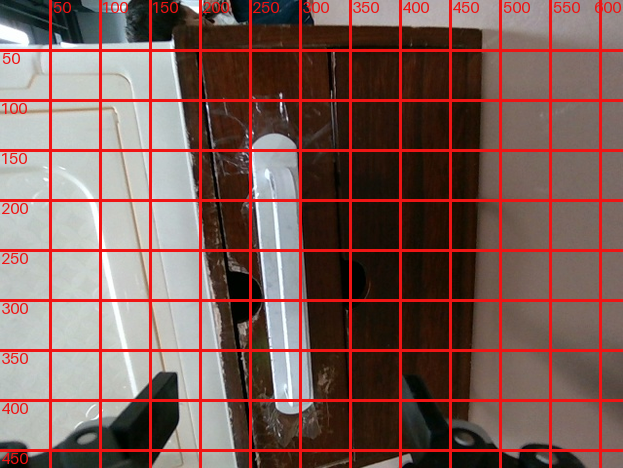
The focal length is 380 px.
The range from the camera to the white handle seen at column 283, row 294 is 23.6 centimetres.
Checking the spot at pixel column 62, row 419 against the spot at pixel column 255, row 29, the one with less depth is the spot at pixel column 255, row 29.
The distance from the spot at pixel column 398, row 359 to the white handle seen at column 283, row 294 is 13.3 centimetres.
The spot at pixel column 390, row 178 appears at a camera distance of 26.9 centimetres.
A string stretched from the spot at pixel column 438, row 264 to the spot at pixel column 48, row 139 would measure 27.9 centimetres.
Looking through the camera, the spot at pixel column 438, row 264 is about 29.9 centimetres away.
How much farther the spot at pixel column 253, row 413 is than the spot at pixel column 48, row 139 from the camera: 7.0 centimetres.
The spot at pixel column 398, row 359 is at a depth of 31.2 centimetres.
